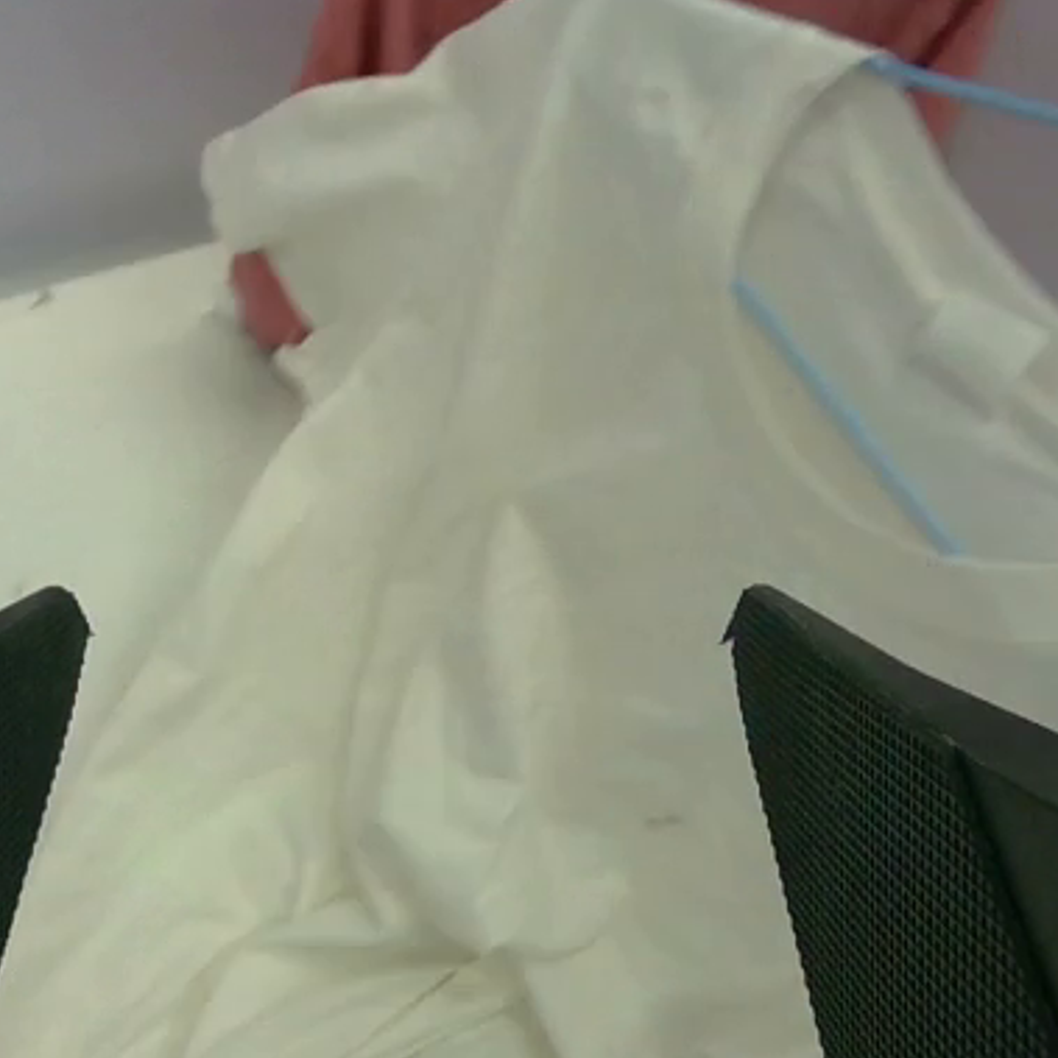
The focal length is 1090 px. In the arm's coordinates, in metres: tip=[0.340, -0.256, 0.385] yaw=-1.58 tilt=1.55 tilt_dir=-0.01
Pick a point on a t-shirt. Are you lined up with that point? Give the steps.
T-shirt: at (604, 506)
Going straight down, the gripper lands: below the image
Error right in the image ≈ 0.126 m
Error up in the image ≈ 0.201 m
Image right, in the arm's axes = (cos(yaw), sin(yaw)) = (cos(-1.58), sin(-1.58)) = (-0.009, -1.000)
Image up, in the arm's axes = (-sin(yaw), cos(yaw)) = (1.000, -0.009)
Move = error right · image right + error up · image up = 0.126 · (-0.009, -1.000) + 0.201 · (1.000, -0.009) = (0.200, -0.128) m
Goal = tip + move = (0.340, -0.256) + (0.200, -0.128) = (0.540, -0.384) m
Distance to move = √(0.200² + (-0.128)²) = 0.237 m
Lined up (within 0.02 m)? 0.237 ≥ 0.02, so no
